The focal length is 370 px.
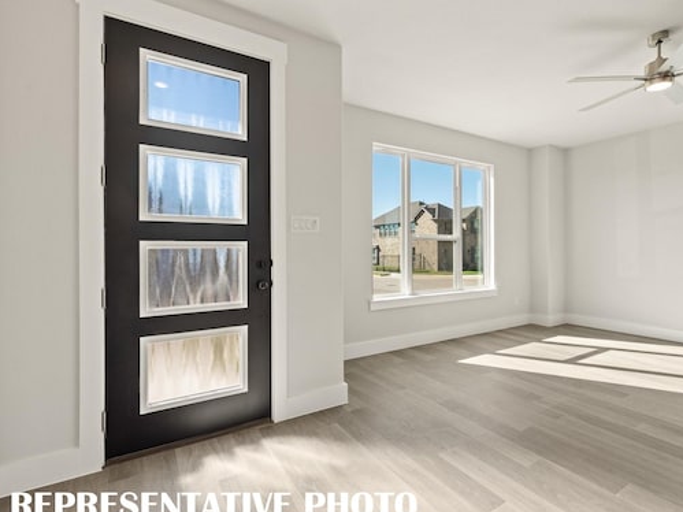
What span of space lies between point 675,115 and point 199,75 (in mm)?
5096

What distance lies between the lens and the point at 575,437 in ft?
7.22

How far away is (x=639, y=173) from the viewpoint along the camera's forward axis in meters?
4.61

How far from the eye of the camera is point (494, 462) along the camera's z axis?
78.4 inches

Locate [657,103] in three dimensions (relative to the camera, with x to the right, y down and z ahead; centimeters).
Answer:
(338, -163, 362)

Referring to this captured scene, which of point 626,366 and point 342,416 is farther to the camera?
point 626,366

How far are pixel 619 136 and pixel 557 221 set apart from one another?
1409mm

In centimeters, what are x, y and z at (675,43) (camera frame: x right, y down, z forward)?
(247, -157, 248)

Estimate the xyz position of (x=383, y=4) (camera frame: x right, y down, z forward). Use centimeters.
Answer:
(28, -161, 231)

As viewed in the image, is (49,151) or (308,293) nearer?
(49,151)

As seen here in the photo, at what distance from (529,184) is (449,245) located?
1897mm

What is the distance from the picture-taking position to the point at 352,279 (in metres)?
4.07

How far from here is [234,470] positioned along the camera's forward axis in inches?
80.4

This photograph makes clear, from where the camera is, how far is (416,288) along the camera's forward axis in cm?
463

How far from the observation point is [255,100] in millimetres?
2526

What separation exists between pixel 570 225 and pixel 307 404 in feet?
16.5

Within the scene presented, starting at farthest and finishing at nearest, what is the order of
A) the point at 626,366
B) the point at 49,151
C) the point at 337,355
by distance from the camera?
the point at 626,366, the point at 337,355, the point at 49,151

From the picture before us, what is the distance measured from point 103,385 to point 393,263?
312 cm

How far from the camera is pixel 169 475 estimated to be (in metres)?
2.01

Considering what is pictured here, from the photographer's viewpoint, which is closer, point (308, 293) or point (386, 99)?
point (308, 293)

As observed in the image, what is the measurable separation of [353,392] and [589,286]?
14.1 ft

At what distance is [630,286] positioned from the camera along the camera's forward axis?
479 cm

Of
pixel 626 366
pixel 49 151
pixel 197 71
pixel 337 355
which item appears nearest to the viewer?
pixel 49 151
